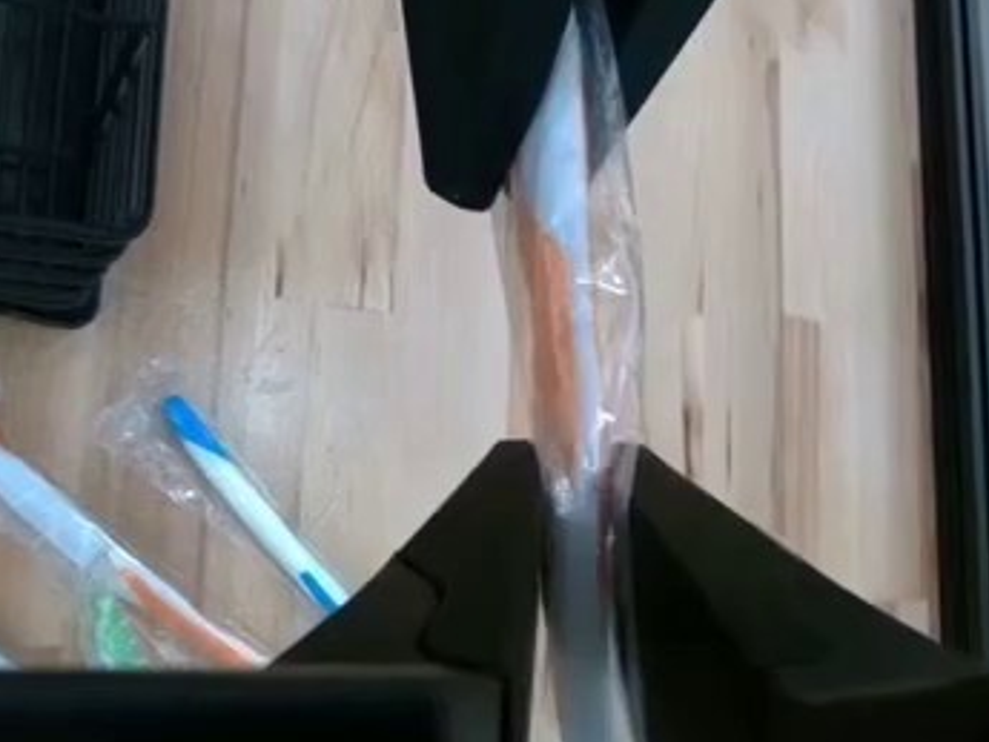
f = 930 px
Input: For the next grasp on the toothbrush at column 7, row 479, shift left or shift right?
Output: left
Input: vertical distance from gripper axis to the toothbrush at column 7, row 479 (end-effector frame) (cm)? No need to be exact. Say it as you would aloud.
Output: down seven centimetres
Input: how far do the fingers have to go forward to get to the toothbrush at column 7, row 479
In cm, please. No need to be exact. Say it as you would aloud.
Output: eleven centimetres
